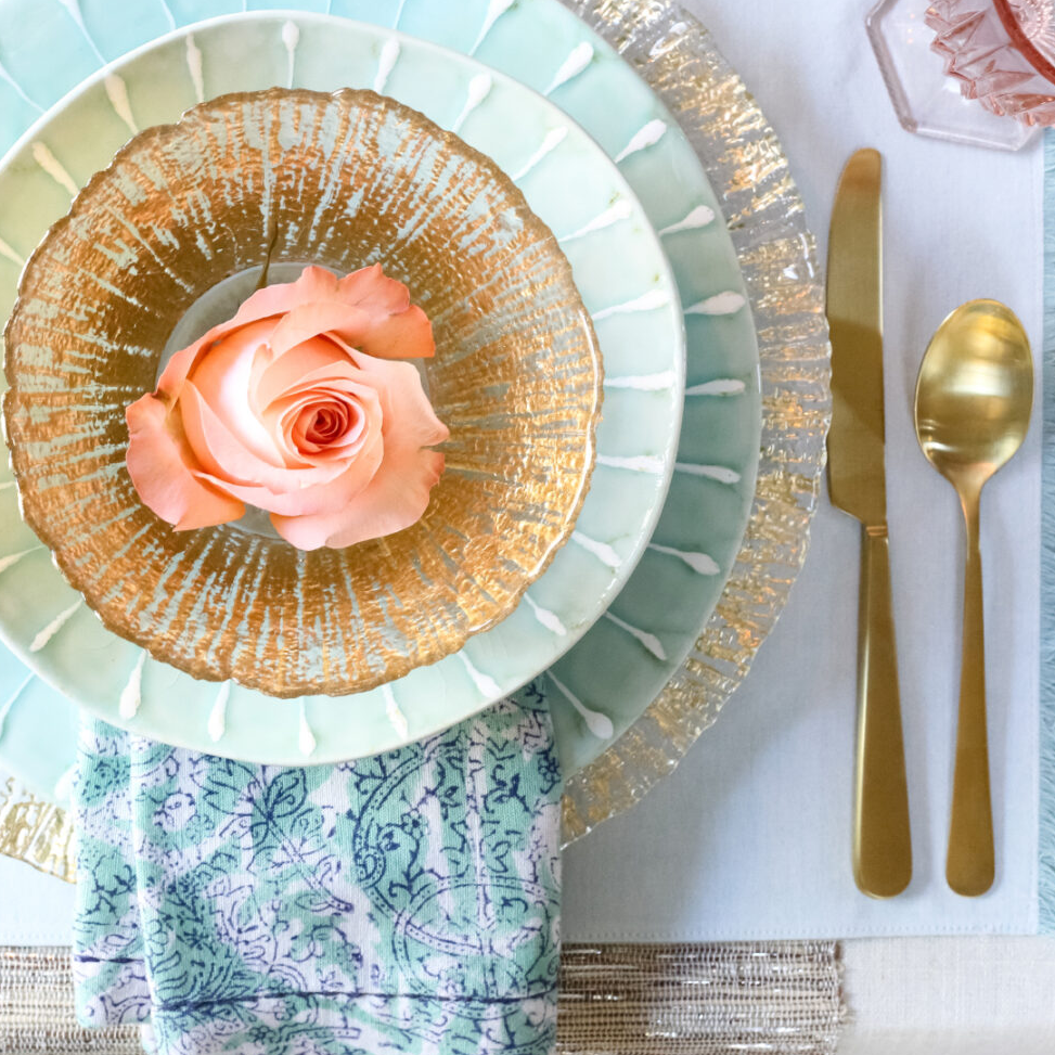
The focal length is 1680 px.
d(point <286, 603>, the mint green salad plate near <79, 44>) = 6.7 inches
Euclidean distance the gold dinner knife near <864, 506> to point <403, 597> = 6.9 inches
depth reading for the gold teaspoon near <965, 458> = 21.2 inches
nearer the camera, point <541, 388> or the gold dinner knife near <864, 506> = Point <541, 388>
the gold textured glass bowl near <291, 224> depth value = 18.7 inches
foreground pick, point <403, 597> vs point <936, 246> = Point <403, 597>
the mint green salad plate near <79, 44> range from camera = 19.0 inches
